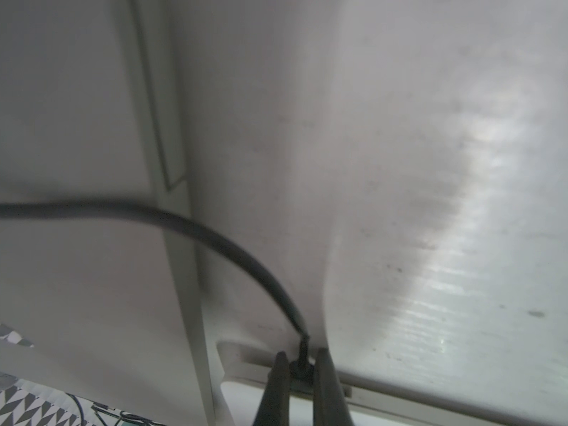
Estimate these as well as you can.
In this photo, of pixel column 75, row 252 and pixel column 289, row 351, the more distant one is pixel column 289, row 351.
Of pixel column 301, row 67 and pixel column 87, row 280, the more distant from the viewpoint is pixel column 87, row 280.
The image puts pixel column 503, row 391 at a depth of seventy-nine millimetres.
When pixel column 437, row 104 and pixel column 460, row 327 are compared by camera distance, the farther is pixel column 460, row 327.
The actual distance between pixel column 437, row 104 and pixel column 460, row 327 is close to fifty-nine millimetres.
The real-world distance between pixel column 87, row 280 and pixel column 75, row 252 is approximately twelve millimetres.
